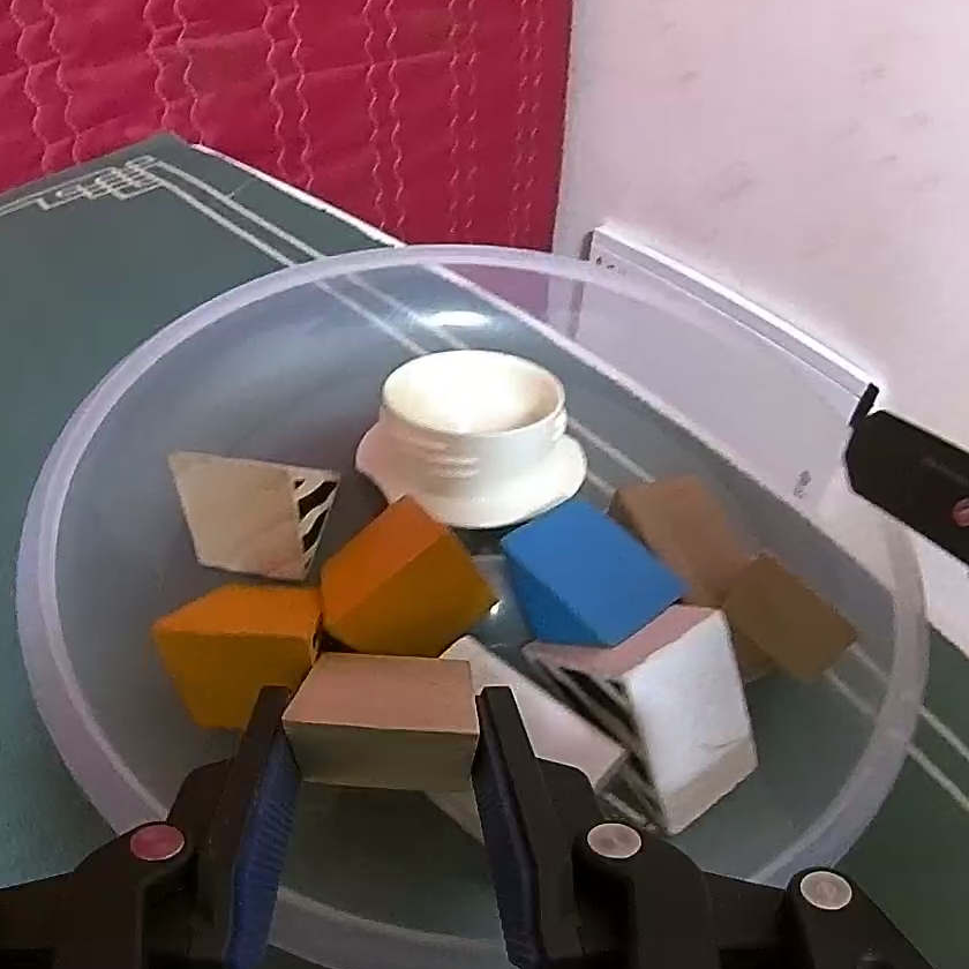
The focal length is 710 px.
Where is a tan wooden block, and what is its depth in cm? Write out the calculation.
Location: (365, 722)
Opposite edges: (285, 716), (477, 728)
Apparent span = √((477 - 285)² + (728 - 716)²) = 192 px
Physical span ≈ 3.0 cm
Distance = focal length × physical span / apparent span = 710 × 3.0 / 192 = 11.1 cm
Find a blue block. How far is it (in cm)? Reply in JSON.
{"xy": [583, 577], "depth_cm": 15.7}
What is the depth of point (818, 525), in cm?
19.1
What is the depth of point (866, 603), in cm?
15.7
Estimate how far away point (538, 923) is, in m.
0.069
